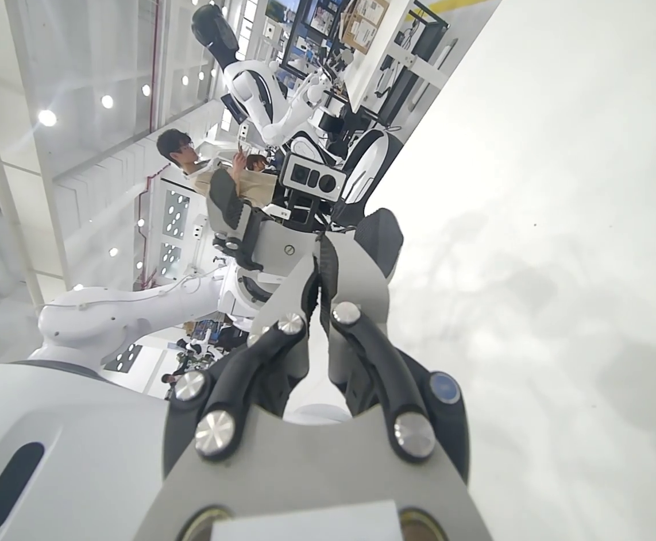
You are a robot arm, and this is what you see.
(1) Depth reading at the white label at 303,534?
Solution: ~46 mm
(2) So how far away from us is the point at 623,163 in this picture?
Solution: ~186 mm
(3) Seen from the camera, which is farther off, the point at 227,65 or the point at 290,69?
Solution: the point at 290,69
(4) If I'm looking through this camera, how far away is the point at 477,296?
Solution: ~268 mm
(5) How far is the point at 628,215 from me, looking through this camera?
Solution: ~178 mm
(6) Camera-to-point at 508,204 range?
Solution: ~264 mm
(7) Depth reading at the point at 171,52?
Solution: ~4099 mm
